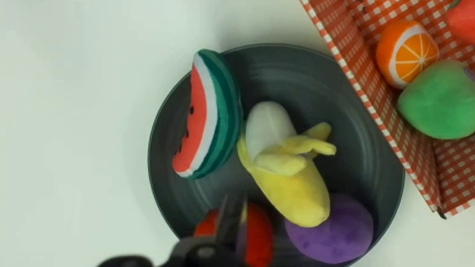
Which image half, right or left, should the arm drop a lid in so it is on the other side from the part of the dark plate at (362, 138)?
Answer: left
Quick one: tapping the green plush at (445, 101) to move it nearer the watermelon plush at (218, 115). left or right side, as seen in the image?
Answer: right
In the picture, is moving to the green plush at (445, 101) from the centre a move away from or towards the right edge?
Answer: towards
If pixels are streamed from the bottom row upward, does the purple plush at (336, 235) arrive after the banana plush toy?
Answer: no
